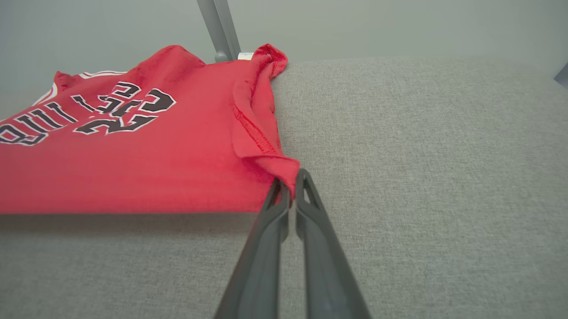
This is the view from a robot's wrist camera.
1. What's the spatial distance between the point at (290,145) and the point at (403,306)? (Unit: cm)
14.6 centimetres.
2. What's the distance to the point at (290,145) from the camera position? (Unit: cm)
21.1 centimetres.
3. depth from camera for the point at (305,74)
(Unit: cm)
29.1 centimetres.
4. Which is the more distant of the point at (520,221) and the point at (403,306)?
The point at (520,221).
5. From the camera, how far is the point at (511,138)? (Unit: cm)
19.8 centimetres.
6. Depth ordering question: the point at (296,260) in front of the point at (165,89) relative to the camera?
Yes.
